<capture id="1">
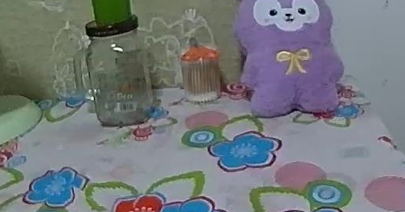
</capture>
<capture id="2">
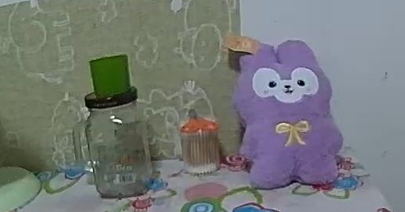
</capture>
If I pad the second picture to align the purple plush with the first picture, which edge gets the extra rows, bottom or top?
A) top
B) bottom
B

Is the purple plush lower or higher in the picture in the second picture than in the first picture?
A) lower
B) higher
A

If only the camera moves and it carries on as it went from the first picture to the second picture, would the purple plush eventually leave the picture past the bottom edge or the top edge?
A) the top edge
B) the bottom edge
B

